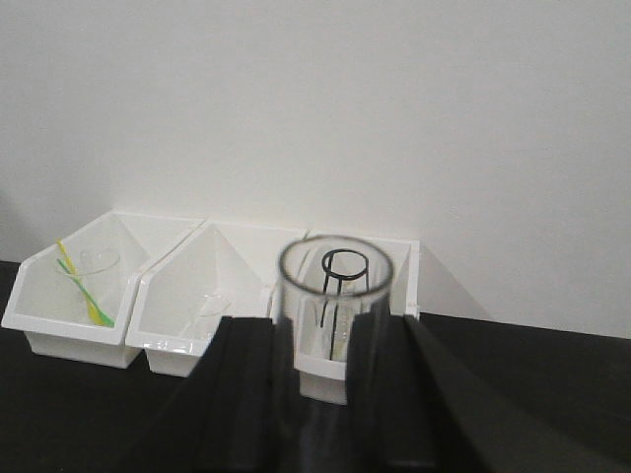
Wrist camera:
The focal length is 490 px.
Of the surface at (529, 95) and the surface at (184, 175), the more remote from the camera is the surface at (184, 175).
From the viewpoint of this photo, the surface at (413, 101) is 613 mm away.
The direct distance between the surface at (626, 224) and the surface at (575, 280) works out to 95 mm.
